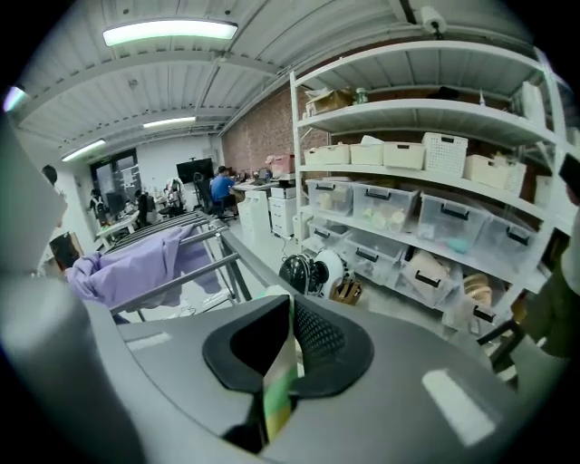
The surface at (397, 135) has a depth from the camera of 95 cm.
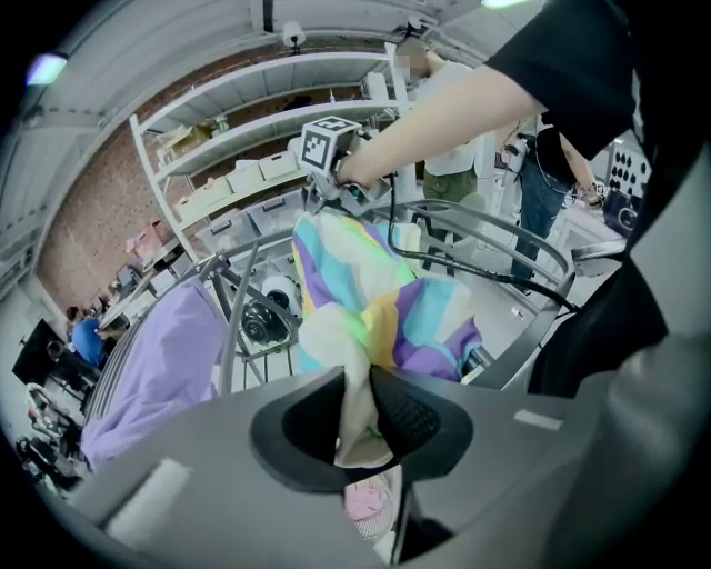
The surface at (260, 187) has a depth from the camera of 99 cm.
